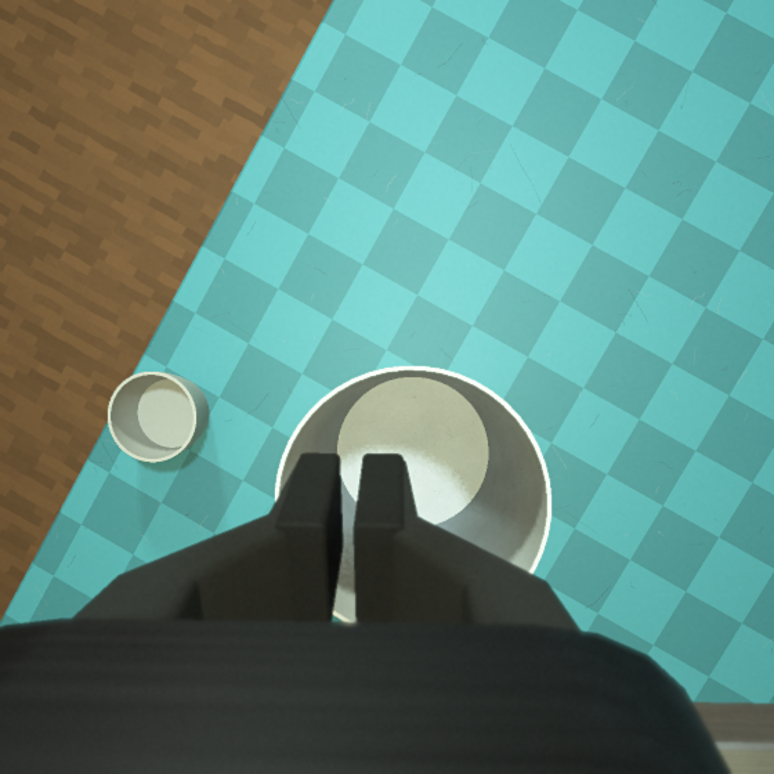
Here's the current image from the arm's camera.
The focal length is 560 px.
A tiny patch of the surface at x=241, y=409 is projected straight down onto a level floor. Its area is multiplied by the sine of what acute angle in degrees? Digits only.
90
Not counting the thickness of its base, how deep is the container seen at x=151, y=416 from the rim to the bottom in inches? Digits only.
1
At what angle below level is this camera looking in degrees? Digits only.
87
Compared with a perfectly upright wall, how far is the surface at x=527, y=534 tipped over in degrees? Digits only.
0
